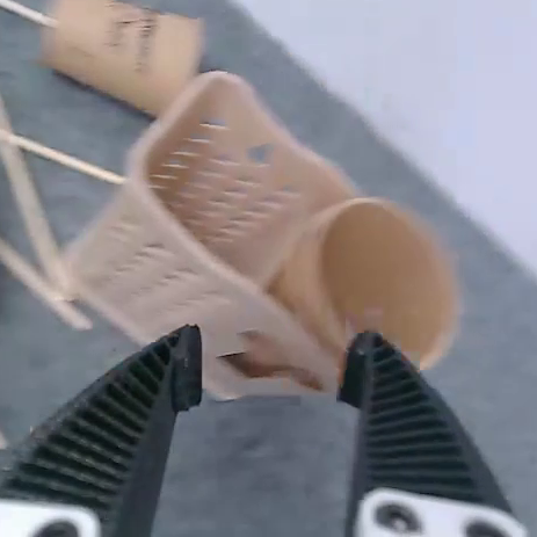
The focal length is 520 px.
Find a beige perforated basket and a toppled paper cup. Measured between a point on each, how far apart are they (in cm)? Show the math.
Beige perforated basket: pixel (204, 220), depth ≈ 30.0 cm
Toppled paper cup: pixel (122, 49), depth ≈ 32.1 cm
Difference across the image ≈ 11.8 cm
Depth difference = 32.1 - 30.0 = 2.1 cm
Straight-line distance = √(difference across the image² + depth difference²) = √(11.8² + 2.1²) = 12.0 cm
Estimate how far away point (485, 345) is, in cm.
48.1
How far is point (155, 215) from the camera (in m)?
0.199
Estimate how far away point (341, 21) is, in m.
0.425
